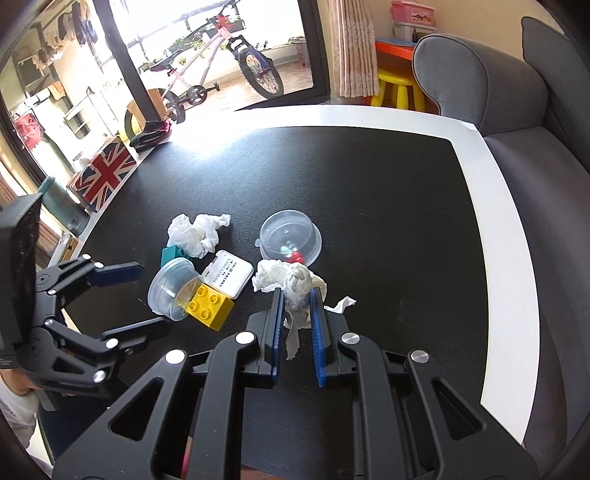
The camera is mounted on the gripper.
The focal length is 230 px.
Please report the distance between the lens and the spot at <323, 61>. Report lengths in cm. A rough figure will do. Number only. 108
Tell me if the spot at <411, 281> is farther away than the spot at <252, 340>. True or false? true
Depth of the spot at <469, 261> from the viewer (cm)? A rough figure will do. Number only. 17
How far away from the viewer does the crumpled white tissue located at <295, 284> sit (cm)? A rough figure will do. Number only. 12
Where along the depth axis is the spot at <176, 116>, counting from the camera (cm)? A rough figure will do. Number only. 128
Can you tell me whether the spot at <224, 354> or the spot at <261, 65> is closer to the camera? spot at <224, 354>
